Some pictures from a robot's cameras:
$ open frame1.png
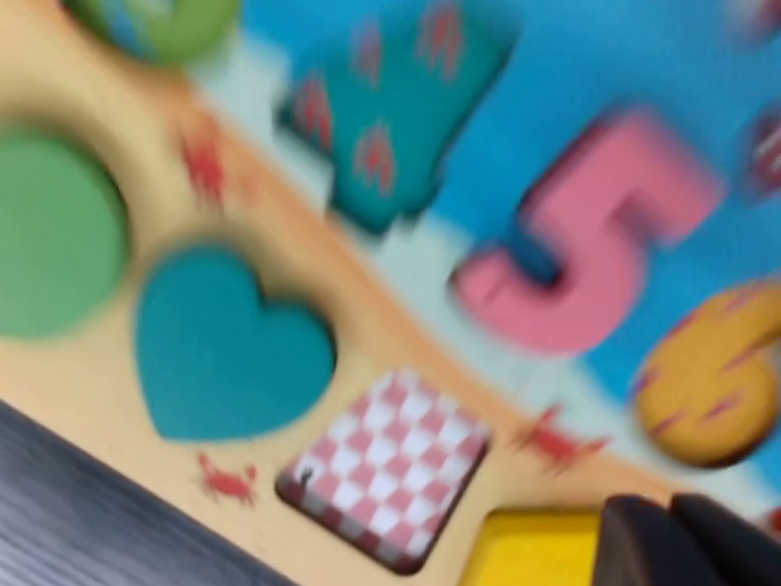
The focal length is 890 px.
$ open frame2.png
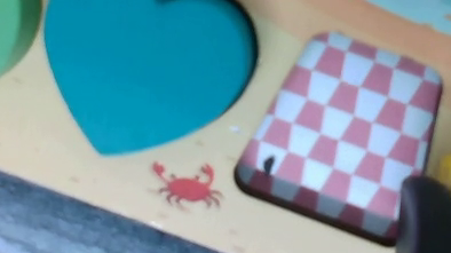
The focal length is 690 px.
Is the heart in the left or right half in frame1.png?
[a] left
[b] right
[a]
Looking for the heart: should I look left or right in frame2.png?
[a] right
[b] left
[b]
